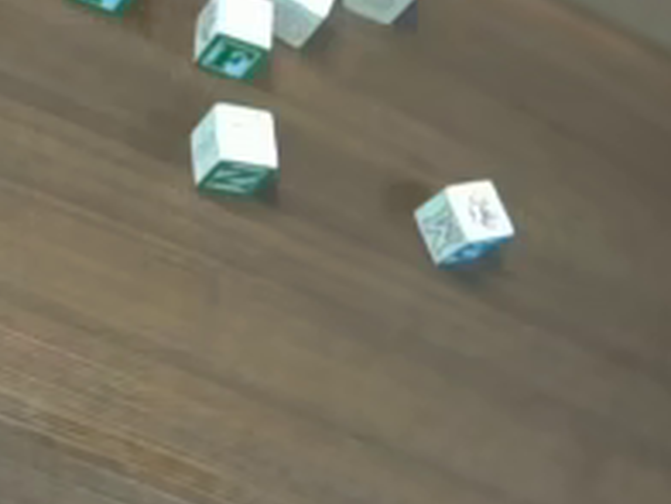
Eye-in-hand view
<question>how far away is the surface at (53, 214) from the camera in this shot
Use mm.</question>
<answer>approx. 492 mm</answer>
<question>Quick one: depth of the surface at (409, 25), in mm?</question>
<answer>approx. 672 mm</answer>
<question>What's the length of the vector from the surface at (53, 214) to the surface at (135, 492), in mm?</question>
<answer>approx. 130 mm</answer>
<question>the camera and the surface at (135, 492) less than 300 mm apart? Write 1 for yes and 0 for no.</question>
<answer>0</answer>
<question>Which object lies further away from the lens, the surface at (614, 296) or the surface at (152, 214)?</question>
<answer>the surface at (614, 296)</answer>
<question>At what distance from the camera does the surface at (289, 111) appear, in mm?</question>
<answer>approx. 594 mm</answer>
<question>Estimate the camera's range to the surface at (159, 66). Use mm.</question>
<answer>approx. 563 mm</answer>
